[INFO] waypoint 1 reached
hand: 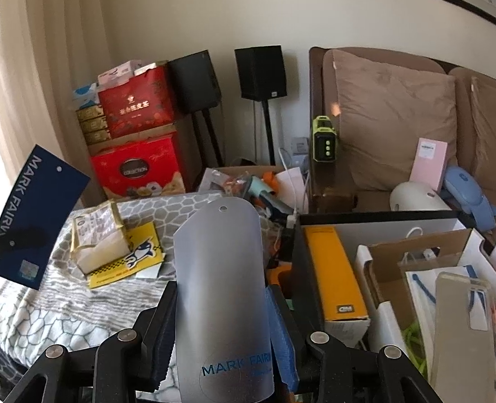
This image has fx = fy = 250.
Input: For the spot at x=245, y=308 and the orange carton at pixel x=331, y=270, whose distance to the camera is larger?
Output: the orange carton at pixel x=331, y=270
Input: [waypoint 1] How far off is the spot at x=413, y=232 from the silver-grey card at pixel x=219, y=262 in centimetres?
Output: 31.2 cm
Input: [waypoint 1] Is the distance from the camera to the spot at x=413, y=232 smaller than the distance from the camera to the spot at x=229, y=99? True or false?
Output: true
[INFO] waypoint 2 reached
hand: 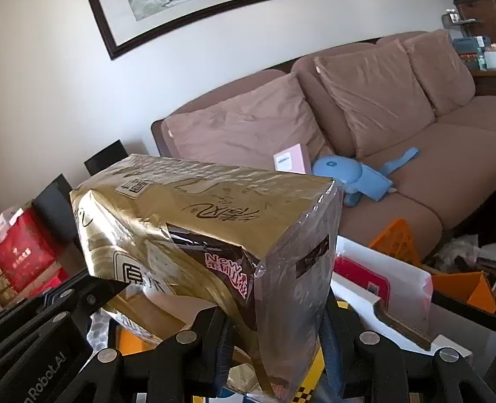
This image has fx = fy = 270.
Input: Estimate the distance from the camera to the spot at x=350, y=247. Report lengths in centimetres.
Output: 24.6 cm
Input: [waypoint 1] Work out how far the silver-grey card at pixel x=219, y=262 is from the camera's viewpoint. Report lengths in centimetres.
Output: 11.0 cm
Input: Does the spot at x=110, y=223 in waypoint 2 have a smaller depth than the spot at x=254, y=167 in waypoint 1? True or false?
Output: true
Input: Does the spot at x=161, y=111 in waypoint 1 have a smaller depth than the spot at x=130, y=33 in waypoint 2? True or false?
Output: true
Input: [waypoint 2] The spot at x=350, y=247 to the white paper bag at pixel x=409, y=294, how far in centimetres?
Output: 7.9 cm
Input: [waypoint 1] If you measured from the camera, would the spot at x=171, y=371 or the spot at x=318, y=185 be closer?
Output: the spot at x=171, y=371
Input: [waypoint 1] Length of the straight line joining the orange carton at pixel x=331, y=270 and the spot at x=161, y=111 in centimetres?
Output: 77.0 cm
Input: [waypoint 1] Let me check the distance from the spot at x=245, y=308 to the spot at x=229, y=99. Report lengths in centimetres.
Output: 110.4 cm
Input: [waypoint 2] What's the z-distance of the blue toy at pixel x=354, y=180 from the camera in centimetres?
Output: 74.4 cm
